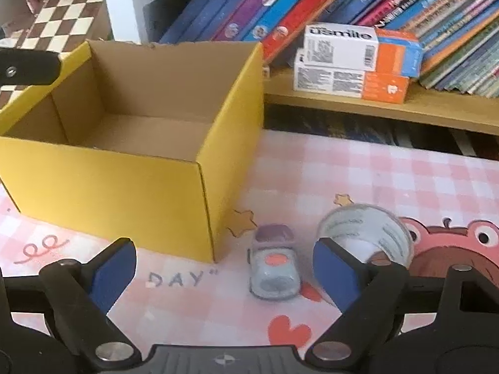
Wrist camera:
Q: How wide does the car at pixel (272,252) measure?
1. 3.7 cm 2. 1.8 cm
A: 1.
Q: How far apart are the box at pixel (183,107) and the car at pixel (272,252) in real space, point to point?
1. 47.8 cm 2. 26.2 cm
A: 2.
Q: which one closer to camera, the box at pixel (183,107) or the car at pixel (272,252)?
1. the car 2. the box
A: 1.
